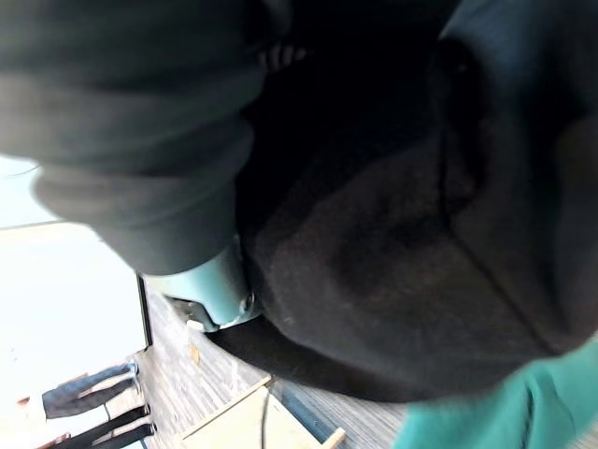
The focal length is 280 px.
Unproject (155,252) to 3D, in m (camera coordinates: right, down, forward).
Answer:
(-0.042, 0.005, 0.086)

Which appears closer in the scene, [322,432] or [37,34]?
[37,34]

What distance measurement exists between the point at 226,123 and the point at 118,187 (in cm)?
3.1

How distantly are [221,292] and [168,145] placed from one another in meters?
0.052

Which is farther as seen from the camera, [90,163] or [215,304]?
[215,304]

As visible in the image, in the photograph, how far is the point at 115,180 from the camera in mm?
68

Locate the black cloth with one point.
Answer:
(392,282)

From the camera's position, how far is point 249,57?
0.064 metres

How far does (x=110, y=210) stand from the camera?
7.2 cm

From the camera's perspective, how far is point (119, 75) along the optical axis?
0.169 ft

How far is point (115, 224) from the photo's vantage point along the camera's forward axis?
0.076m

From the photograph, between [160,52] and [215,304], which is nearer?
[160,52]

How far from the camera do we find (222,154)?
74 millimetres

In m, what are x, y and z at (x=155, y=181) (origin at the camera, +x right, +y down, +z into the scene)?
(-0.033, -0.013, 0.069)

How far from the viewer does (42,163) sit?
6.4 centimetres

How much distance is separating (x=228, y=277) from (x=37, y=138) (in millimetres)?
60

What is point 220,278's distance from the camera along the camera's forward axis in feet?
0.315
